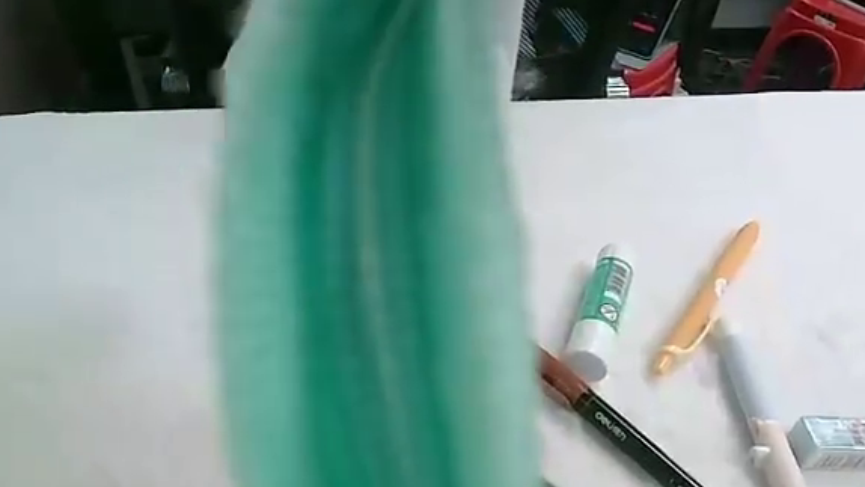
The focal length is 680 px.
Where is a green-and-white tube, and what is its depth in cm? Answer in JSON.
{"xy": [603, 309], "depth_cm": 31.0}
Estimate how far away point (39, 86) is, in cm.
112.3
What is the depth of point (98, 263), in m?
0.327
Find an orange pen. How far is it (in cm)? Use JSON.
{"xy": [706, 300], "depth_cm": 34.0}
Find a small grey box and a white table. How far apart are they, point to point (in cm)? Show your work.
Small grey box: pixel (859, 441), depth ≈ 27.6 cm
White table: pixel (98, 317), depth ≈ 30.4 cm
Gap across the image ≈ 32.5 cm
Depth gap = 30.4 - 27.6 = 2.8 cm
Total distance = sqrt(gap across the image^2 + depth gap^2) = sqrt(32.5^2 + 2.8^2) = 32.6 cm
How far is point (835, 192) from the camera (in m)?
0.441
